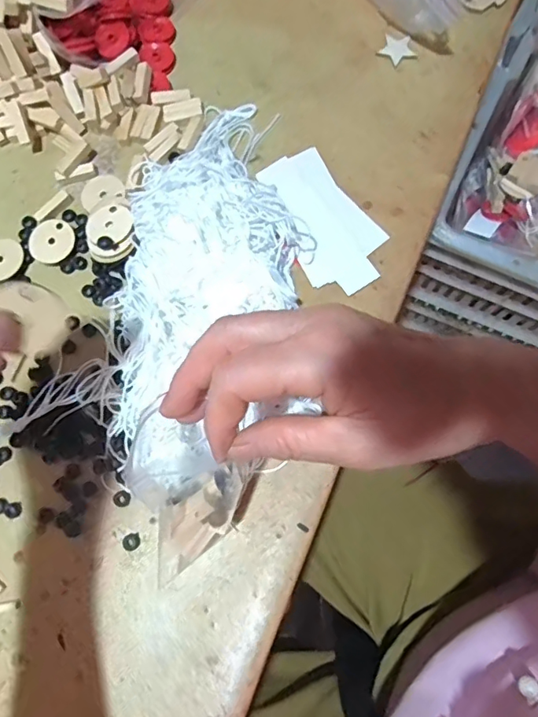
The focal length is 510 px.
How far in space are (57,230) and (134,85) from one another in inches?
5.09

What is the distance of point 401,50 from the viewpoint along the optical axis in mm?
392

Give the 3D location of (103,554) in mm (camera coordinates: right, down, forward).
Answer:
(-105, 125, 324)

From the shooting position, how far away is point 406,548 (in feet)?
1.406

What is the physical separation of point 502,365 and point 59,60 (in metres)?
0.397

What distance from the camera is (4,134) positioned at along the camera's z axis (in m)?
0.404

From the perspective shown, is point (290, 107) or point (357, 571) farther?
point (357, 571)

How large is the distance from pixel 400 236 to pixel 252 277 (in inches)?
4.47

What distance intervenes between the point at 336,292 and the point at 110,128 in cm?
22.2

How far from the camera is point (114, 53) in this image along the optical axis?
1.325ft

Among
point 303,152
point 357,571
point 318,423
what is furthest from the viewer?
point 357,571

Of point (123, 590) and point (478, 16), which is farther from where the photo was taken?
point (478, 16)

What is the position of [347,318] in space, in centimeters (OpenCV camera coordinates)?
(3.1, -1.6, 20.4)

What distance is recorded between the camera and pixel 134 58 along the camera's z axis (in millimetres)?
403

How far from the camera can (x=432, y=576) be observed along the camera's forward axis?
0.423 meters

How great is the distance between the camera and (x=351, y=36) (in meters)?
0.404

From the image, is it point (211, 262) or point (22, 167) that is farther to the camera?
point (22, 167)

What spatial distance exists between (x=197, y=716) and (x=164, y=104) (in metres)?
0.419

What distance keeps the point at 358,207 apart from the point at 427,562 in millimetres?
293

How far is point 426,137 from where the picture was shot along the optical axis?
377mm

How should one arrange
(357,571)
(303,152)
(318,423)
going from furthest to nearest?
(357,571) > (303,152) > (318,423)

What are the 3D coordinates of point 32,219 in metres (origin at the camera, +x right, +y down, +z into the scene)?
(-0.180, -0.105, 0.386)

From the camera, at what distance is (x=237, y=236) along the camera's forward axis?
0.327 metres
